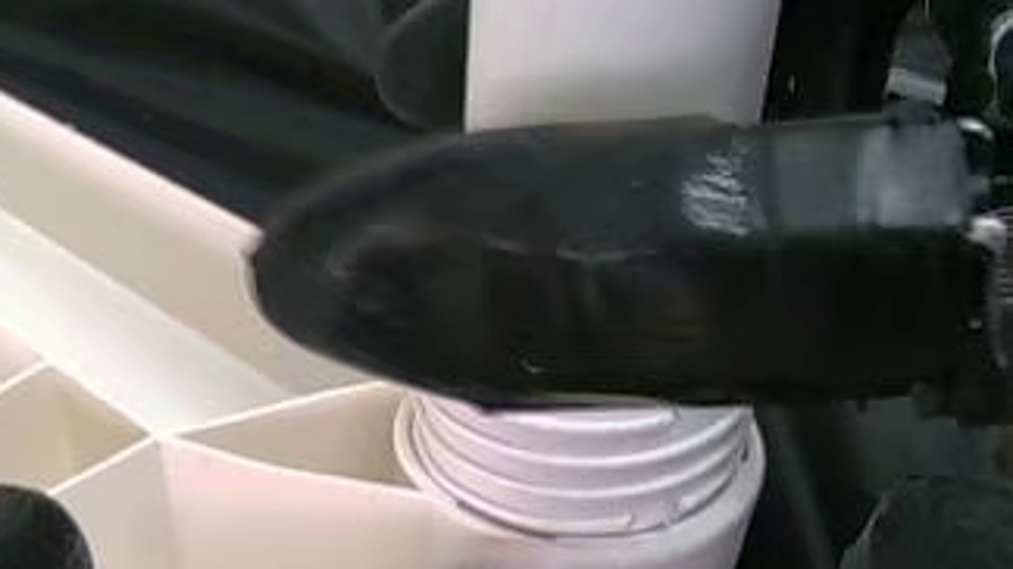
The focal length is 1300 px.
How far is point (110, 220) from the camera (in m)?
0.255
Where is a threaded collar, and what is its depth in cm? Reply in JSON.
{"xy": [583, 454], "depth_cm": 16.1}
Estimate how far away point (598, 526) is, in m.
0.167
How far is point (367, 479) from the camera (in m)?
0.187
